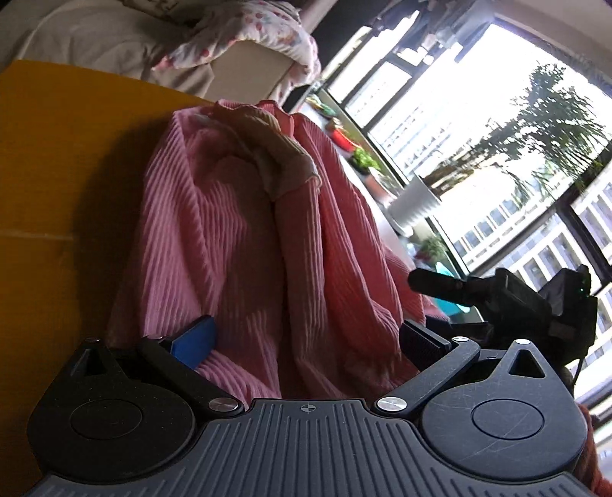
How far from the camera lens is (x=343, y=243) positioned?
0.207 metres

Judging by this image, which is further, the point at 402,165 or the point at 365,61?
the point at 365,61

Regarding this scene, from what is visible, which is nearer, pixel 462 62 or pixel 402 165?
pixel 462 62

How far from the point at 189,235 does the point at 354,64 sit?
404.0 cm

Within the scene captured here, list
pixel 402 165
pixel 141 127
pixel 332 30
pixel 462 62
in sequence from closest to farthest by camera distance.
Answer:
pixel 141 127
pixel 332 30
pixel 462 62
pixel 402 165

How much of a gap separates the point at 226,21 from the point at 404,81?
2.677 meters

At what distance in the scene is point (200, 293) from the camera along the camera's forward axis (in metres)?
0.145

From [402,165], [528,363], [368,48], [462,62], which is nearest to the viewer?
[528,363]

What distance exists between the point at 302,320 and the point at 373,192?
2242 mm

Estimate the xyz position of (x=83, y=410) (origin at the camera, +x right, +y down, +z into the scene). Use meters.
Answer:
(-0.054, 0.038, 0.045)

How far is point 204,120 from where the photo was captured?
23.6cm

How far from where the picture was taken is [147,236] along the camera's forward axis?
132 millimetres

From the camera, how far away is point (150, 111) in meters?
0.247

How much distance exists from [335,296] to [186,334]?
0.108 m

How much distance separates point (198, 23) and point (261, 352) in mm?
987

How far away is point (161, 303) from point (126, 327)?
22 mm

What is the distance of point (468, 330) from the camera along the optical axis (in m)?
0.243

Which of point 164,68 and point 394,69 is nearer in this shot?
point 164,68

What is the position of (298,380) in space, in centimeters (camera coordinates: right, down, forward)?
(-0.5, 7.5, 15.7)

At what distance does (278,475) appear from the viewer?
0.040 metres

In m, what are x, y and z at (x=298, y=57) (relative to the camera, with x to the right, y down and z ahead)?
(-0.024, -0.585, 0.719)

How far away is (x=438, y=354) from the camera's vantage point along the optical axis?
10.0 centimetres

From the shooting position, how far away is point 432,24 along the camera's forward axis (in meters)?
1.576
